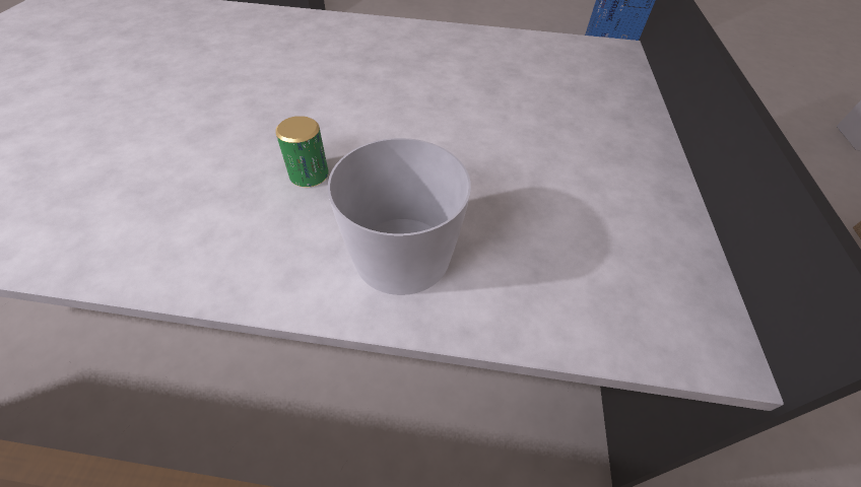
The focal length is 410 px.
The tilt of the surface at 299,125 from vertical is 90°.
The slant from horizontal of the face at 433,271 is 83°.
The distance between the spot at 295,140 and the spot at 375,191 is 16 cm.
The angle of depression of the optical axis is 51°.
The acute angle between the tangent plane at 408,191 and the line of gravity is 7°.
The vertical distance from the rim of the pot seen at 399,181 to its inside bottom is 16 cm.
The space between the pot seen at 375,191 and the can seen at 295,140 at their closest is 13 cm.
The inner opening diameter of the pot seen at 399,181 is 19 cm.
